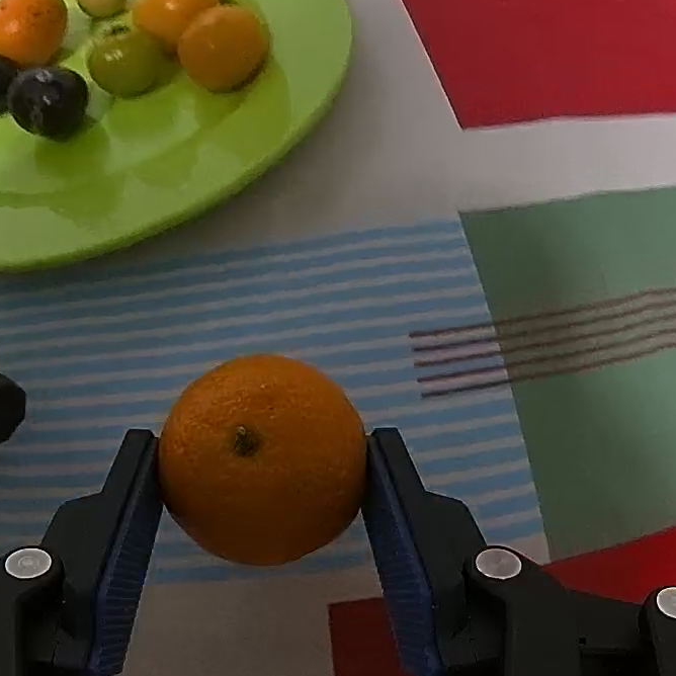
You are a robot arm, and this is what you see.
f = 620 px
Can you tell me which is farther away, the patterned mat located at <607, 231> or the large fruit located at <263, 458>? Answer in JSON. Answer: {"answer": "patterned mat"}
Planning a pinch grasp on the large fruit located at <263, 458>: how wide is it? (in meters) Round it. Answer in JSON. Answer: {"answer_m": 0.04}
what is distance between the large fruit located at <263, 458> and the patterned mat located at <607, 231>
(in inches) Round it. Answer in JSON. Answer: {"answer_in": 6}
